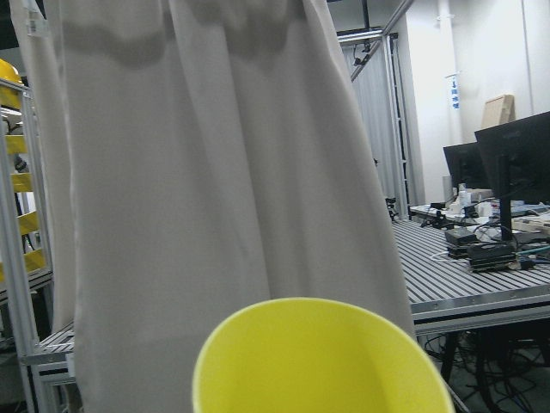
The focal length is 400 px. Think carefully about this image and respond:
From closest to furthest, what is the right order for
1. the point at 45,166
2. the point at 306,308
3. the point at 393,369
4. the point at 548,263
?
1. the point at 393,369
2. the point at 306,308
3. the point at 548,263
4. the point at 45,166

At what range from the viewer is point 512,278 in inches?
33.89

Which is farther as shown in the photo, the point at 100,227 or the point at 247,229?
the point at 100,227

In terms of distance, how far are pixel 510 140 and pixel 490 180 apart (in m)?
0.199

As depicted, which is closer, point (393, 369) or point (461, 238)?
point (393, 369)

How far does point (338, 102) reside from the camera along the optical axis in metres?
0.724

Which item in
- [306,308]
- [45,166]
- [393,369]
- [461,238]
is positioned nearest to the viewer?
[393,369]

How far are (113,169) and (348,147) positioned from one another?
469mm

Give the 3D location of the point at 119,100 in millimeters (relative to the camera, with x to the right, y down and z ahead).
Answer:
(-317, -219, 811)

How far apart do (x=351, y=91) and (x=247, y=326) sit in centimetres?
64.8

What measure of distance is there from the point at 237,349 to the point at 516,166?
1.614 metres

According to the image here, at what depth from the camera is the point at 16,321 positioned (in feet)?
2.691

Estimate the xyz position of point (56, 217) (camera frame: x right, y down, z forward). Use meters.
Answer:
(-0.541, 0.023, 0.985)

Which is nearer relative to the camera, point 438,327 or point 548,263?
point 438,327

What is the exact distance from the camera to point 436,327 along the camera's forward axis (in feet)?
2.610

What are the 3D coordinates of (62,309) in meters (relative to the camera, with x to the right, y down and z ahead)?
(-0.541, 0.257, 1.012)

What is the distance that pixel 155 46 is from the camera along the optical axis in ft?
2.664

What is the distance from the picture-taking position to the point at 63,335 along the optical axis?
36.70 inches

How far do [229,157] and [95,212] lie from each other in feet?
0.998

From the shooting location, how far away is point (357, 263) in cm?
75.4

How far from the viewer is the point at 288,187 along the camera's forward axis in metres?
0.770

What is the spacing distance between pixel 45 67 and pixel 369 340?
1107mm

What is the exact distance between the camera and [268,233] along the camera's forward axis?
77.7 cm
